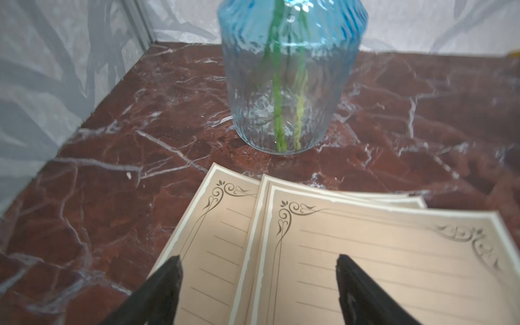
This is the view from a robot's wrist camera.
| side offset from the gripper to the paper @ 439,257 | 14 centimeters to the right |
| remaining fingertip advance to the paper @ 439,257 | 3 centimeters |
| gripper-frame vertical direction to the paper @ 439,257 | down |
